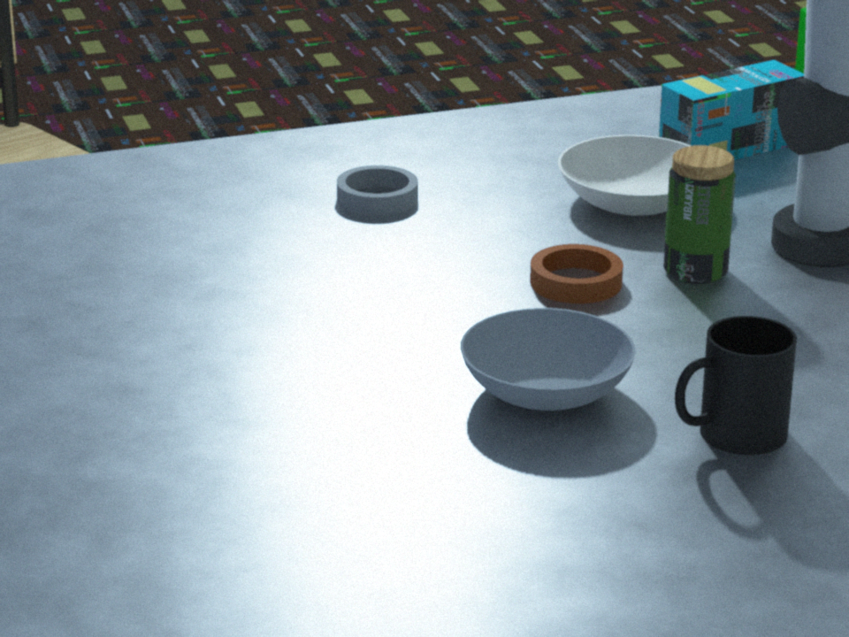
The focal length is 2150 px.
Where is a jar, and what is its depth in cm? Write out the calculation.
Pixel: (699, 214)
Endpoints: (695, 283), (704, 146)
Size in pixels = sqrt((704 - 695)^2 + (283 - 146)^2) = 137 px
Physical size: about 15.0 cm
Depth = focal length * physical size / size in pixels = 2150 * 15.0 / 137 = 235.4 cm
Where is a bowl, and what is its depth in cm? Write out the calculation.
Pixel: (546, 356)
Endpoints: (463, 359), (633, 359)
Size in pixels = 633 - 463 = 170 px
Physical size: about 16.8 cm
Depth = focal length * physical size / size in pixels = 2150 * 16.8 / 170 = 212.5 cm
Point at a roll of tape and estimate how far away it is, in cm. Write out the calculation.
Pixel: (572, 286)
Endpoints: (530, 273), (622, 273)
Size in pixels = 622 - 530 = 92 px
Physical size: about 9.9 cm
Depth = focal length * physical size / size in pixels = 2150 * 9.9 / 92 = 231.4 cm
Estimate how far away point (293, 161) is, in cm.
266.1
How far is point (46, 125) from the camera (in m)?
5.168
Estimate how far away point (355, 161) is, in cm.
266.2
